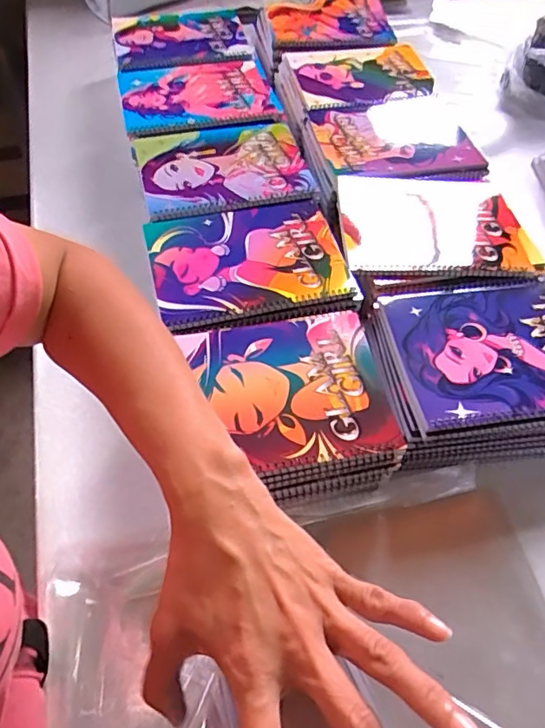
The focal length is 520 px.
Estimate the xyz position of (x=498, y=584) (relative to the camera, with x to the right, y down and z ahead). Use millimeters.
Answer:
(199, 193, 457)

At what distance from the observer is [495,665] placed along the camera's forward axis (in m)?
0.419

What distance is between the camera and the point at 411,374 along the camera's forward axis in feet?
1.562

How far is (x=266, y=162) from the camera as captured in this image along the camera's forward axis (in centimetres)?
62.7

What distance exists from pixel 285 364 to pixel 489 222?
0.303m

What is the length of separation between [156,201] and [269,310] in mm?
194

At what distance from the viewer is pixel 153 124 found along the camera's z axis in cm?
64.7

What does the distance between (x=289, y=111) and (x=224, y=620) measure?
678mm

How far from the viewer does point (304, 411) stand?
1.455ft

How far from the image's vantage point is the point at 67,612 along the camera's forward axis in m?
0.424

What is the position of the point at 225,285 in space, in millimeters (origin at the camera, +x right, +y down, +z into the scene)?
(-47, -79, 521)

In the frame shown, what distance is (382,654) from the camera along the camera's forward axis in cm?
22.1

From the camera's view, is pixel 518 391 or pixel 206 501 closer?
pixel 206 501

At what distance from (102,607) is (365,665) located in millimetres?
281

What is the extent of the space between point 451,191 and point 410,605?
0.519m

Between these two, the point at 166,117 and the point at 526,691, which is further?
the point at 166,117

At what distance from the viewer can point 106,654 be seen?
0.413 meters

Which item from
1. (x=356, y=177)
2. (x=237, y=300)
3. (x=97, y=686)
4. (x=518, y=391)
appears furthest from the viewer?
(x=356, y=177)

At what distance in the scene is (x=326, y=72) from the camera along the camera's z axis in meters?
0.740

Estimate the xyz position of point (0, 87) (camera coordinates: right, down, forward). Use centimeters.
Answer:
(-57.1, -58.0, 109.2)

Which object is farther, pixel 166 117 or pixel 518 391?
pixel 166 117

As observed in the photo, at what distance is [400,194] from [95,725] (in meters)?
0.589

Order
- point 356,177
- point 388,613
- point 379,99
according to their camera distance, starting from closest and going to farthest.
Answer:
point 388,613
point 356,177
point 379,99
